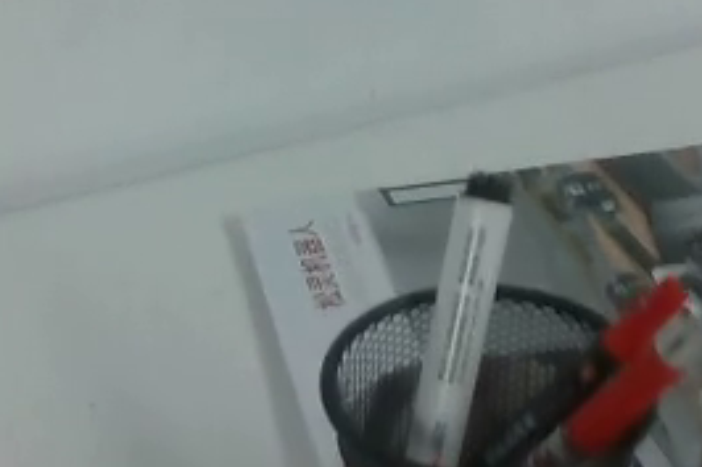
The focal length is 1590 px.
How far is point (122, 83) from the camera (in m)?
0.73
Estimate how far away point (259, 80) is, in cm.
75.3
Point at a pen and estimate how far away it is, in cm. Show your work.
Position in the image: (478, 228)
Edges: (430, 466), (490, 174)
Apparent size = √((490 − 430)² + (466 − 174)²) = 298 px
True size ≈ 8.3 cm
Depth = focal length × true size ÷ apparent size = 1590 × 8.3 ÷ 298 = 44.3 cm
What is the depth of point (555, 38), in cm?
79.7
